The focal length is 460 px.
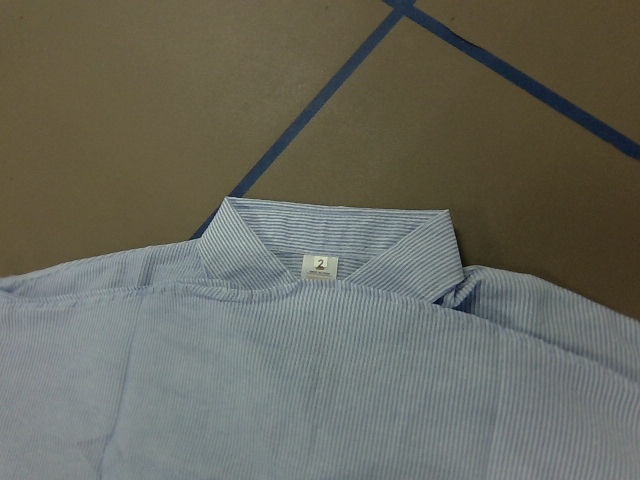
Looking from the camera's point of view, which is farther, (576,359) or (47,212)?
(47,212)

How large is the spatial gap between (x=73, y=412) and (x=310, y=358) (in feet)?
0.61

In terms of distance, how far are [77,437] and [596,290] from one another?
1.198ft

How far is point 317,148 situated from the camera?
346 mm

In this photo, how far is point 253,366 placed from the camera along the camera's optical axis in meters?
0.31

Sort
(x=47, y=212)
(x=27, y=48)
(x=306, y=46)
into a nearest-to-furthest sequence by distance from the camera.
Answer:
1. (x=306, y=46)
2. (x=47, y=212)
3. (x=27, y=48)

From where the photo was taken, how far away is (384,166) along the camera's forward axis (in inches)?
13.01

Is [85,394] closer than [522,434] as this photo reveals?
No

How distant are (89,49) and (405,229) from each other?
0.34 meters

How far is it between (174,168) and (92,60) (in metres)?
0.15

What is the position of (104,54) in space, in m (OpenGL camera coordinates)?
(-0.198, 0.169, -0.422)

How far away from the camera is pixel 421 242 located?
12.13 inches

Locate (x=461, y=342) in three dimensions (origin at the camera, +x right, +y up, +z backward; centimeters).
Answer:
(8.7, -6.4, -28.7)

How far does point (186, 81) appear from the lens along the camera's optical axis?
15.32 inches

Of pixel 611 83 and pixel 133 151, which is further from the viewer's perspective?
pixel 133 151

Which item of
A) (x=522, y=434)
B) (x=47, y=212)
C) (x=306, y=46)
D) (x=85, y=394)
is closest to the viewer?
(x=522, y=434)

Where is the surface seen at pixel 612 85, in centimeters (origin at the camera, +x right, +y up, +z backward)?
(19.1, 10.0, -30.1)

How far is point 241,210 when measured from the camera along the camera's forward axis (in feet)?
1.14

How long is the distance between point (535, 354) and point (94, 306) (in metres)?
0.32

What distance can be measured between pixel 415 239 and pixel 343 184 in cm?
6.6

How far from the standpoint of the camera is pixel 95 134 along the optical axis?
403 millimetres

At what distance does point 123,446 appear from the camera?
12.71 inches

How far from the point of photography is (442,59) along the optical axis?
33.8cm
